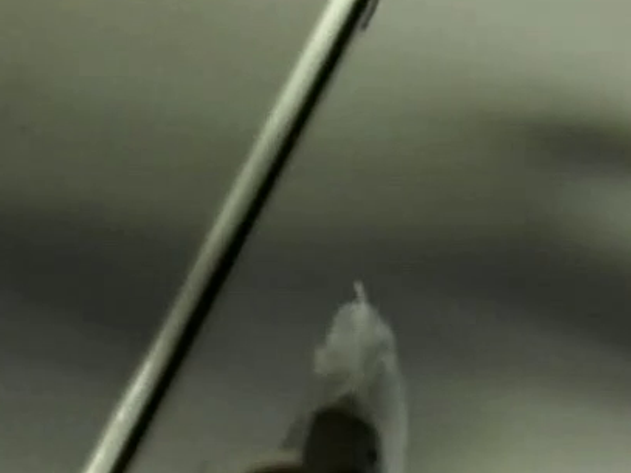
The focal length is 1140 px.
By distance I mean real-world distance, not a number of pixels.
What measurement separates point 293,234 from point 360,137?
2.1 cm

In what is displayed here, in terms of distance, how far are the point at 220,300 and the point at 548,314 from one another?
0.185ft

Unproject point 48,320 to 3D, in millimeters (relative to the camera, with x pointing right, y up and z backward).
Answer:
(-45, -15, -203)

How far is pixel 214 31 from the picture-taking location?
0.22 metres

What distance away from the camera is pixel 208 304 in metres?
0.20

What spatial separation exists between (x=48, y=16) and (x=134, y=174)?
1.58 inches

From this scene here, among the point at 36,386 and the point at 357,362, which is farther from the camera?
the point at 36,386

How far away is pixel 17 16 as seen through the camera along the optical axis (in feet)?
0.75

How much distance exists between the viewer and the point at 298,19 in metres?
0.21

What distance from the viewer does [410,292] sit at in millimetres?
191

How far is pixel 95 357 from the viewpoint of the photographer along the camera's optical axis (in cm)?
19.8

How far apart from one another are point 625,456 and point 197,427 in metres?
0.07

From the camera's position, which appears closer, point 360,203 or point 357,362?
point 357,362

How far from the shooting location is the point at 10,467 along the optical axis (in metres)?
0.19

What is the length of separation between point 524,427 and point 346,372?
0.150ft

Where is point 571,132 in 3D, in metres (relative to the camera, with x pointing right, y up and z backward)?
(0.044, 0.018, -0.195)

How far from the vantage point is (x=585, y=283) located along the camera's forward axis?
7.24 inches

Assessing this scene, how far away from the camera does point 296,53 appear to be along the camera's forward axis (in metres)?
0.21

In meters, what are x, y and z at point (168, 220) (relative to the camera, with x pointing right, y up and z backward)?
(-0.025, 0.003, -0.205)

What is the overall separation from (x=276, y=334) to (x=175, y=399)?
20 millimetres
